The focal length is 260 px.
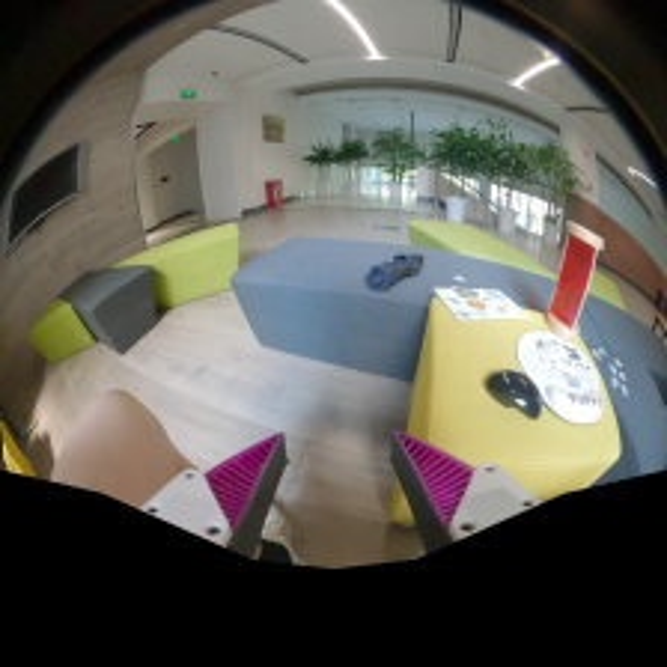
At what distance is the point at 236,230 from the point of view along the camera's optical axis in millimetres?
1482

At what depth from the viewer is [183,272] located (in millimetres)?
1374

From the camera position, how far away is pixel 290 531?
18.75 inches

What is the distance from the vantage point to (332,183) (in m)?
5.770

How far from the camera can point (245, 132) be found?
3765 millimetres

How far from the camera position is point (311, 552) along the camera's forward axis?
44.2 centimetres

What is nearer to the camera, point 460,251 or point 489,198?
point 460,251

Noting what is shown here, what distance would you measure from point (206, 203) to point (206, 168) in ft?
2.636

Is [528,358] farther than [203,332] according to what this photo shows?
No

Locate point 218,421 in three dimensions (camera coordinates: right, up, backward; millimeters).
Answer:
(-389, -299, -784)

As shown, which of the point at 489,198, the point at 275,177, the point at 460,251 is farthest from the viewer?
the point at 275,177

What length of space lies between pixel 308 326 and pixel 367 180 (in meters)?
5.898

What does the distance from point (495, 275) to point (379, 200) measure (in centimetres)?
522.0

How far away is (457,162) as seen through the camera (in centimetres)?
291.8

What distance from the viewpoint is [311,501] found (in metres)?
0.564

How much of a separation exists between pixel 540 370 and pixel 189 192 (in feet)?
25.170

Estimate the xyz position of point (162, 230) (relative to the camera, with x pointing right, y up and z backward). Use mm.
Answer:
(-4001, 2378, -4732)

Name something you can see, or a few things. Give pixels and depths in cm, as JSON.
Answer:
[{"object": "yellow table", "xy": [477, 418], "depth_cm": 29.2}, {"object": "blue-grey carpet", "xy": [329, 299], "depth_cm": 75.2}, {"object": "dark mouse", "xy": [516, 391], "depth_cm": 28.0}]
